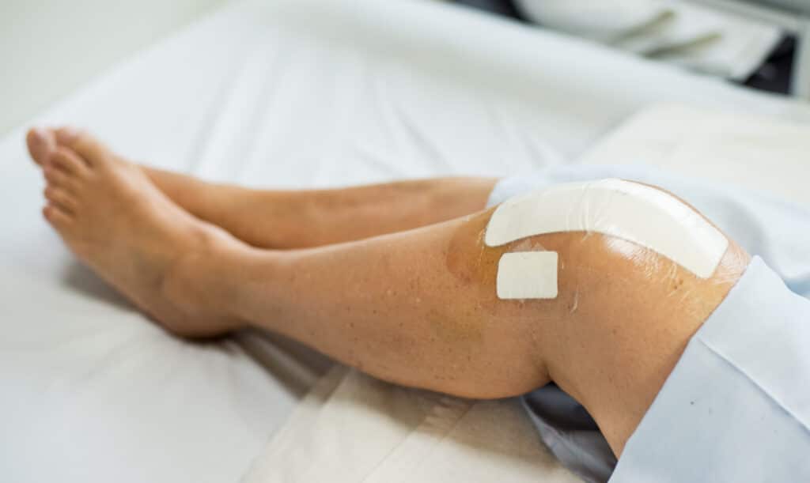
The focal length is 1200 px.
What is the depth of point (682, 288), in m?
0.918
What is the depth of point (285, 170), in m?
1.411
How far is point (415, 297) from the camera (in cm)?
101.9
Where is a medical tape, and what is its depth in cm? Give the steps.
Location: (605, 217)
Edge pixels: (488, 222), (727, 239)
Apparent size = sqrt((727 - 488)^2 + (239 - 222)^2) = 240 px
True size: about 19.0 cm
Distance = focal length * true size / apparent size = 1200 * 19.0 / 240 = 95.0 cm
